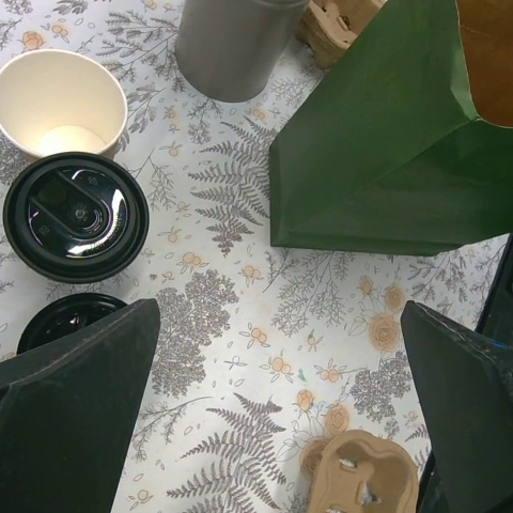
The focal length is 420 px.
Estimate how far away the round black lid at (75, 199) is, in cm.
28.4
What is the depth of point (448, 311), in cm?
49.6
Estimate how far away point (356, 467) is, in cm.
40.7
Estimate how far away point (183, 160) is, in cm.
41.6
